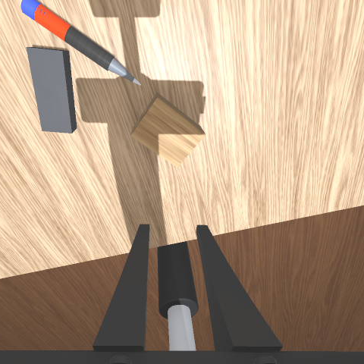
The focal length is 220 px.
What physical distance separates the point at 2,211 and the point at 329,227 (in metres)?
1.535

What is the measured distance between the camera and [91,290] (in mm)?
1446

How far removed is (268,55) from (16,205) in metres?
0.409

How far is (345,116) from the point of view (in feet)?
1.022

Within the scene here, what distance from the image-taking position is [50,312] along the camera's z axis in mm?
1537

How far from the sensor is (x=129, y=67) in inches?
9.63

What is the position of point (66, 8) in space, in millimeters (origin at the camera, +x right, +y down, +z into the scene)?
(-118, -177, 209)

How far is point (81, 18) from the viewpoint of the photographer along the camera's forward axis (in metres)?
0.215

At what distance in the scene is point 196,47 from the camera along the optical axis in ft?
0.801

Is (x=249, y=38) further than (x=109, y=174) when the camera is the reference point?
No

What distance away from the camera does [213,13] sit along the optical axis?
0.231 m

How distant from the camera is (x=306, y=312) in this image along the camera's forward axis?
6.076 ft

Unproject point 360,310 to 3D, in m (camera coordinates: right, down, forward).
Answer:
(1.398, 1.025, 1.903)

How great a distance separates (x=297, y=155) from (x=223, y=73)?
16.4 centimetres

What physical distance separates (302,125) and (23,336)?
2436 millimetres

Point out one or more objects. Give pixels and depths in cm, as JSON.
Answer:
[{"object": "block", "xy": [167, 130], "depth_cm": 25.6}, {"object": "marker", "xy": [74, 38], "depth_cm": 20.9}]

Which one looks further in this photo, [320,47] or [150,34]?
[320,47]
